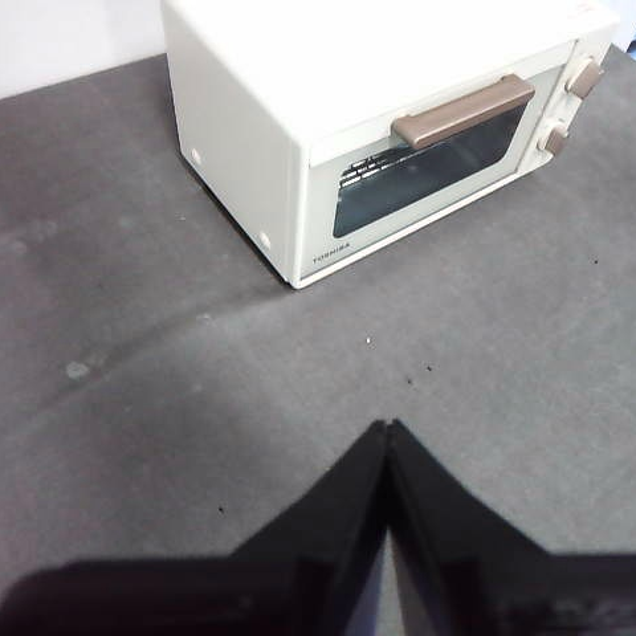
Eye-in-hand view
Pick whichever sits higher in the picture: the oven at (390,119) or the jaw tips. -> The oven at (390,119).
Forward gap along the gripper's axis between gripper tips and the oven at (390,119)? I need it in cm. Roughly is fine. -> 37 centimeters.
